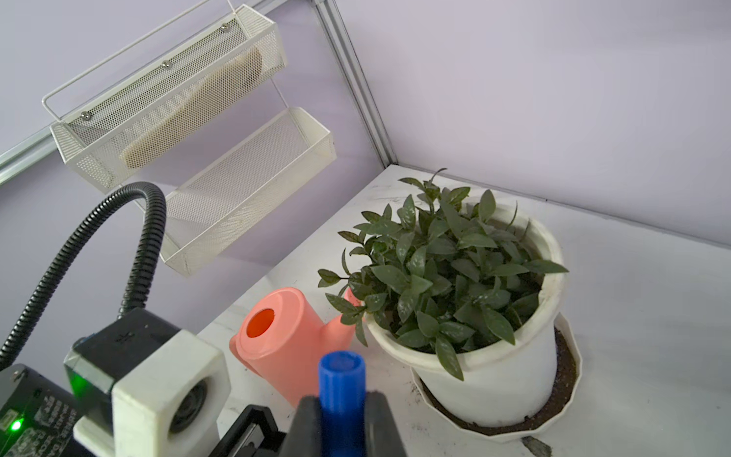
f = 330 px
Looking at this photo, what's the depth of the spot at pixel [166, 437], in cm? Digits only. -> 10.1
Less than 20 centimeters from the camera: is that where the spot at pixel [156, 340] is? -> yes
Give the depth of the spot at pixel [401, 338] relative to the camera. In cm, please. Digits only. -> 24.5
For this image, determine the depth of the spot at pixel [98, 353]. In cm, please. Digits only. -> 10.7
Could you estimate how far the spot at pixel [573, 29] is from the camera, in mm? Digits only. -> 364
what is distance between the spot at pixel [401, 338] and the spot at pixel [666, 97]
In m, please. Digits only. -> 0.339
